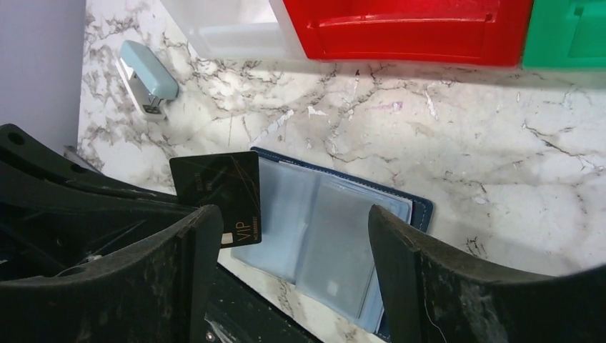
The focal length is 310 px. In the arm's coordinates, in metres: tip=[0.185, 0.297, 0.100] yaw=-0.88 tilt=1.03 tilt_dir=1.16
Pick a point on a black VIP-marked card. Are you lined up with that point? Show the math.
Black VIP-marked card: pixel (215, 179)
Spot straight below the gripper: (367, 200)
Offset right in the picture: about -0.072 m
Offset up in the picture: about 0.015 m
Picture right, in the arm's axes = (cos(yaw), sin(yaw)) = (cos(-0.88), sin(-0.88)) = (0.637, -0.771)
Picture up, in the arm's axes = (-sin(yaw), cos(yaw)) = (0.771, 0.637)
Move = offset right * picture right + offset up * picture up = -0.072 * (0.637, -0.771) + 0.015 * (0.771, 0.637) = (-0.034, 0.065) m
New position = tip + move = (0.185, 0.297) + (-0.034, 0.065) = (0.151, 0.362) m
Length of the move = sqrt((-0.034)^2 + 0.065^2) = 0.073 m
Lined up (within 0.02 m)? 0.073 >= 0.02, so no
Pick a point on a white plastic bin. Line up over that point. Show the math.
White plastic bin: pixel (234, 28)
Spot straight below the gripper: (367, 200)
Offset right in the picture: about -0.084 m
Offset up in the picture: about 0.126 m
Picture right, in the arm's axes = (cos(yaw), sin(yaw)) = (cos(-0.88), sin(-0.88)) = (0.637, -0.771)
Picture up, in the arm's axes = (-sin(yaw), cos(yaw)) = (0.771, 0.637)
Move = offset right * picture right + offset up * picture up = -0.084 * (0.637, -0.771) + 0.126 * (0.771, 0.637) = (0.044, 0.145) m
New position = tip + move = (0.185, 0.297) + (0.044, 0.145) = (0.229, 0.442) m
Length of the move = sqrt(0.044^2 + 0.145^2) = 0.152 m
Lined up already (within 0.02 m)? 0.152 >= 0.02, so no
